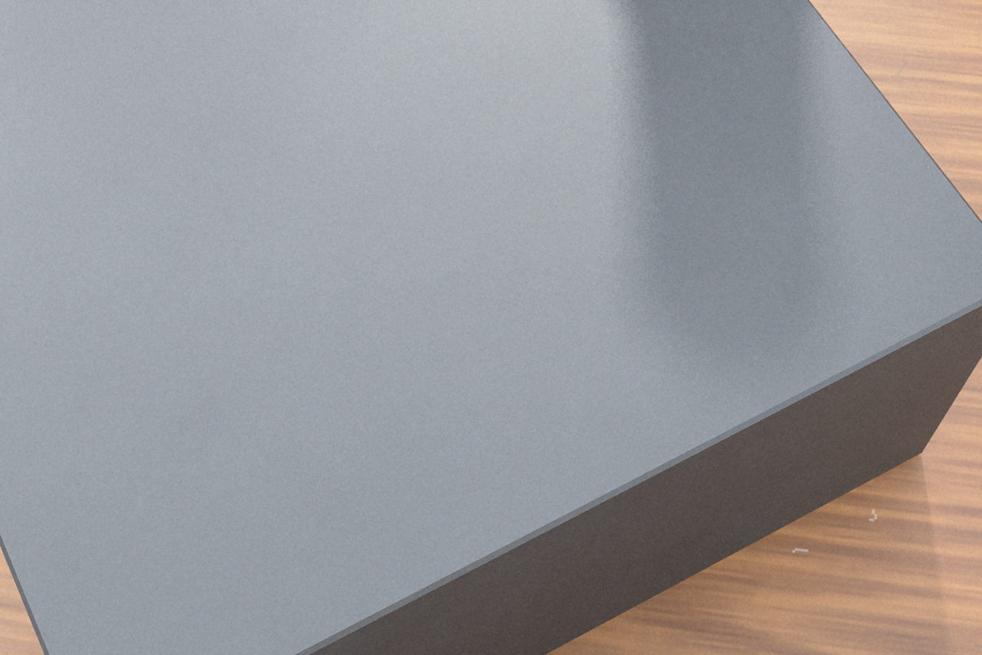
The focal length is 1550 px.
(1) what is distance of the spot at column 707, row 130 to the camera
(Unit: metres) Answer in a sentence.
Solution: The spot at column 707, row 130 sits 0.276 meters from the camera.
(2) What's the z-distance of the spot at column 732, row 70 from the camera? (Unit: metres) Answer in a sentence.
Solution: The distance from the camera to the spot at column 732, row 70 is 0.281 meters.
(3) How far does the spot at column 371, row 513 lie from the point of view of this shot? (Unit: metres) Answer in a sentence.
Solution: The distance from the camera to the spot at column 371, row 513 comes out to 0.245 meters.
(4) Estimate the real-world distance between the spot at column 707, row 130 and the spot at column 810, row 149. (Unit: metres) Answer in a sentence.
Solution: A string stretched from the spot at column 707, row 130 to the spot at column 810, row 149 would measure 0.018 meters.
(5) Say the depth of the spot at column 373, row 410. (Unit: metres) Answer in a sentence.
Solution: The depth of the spot at column 373, row 410 is 0.253 meters.
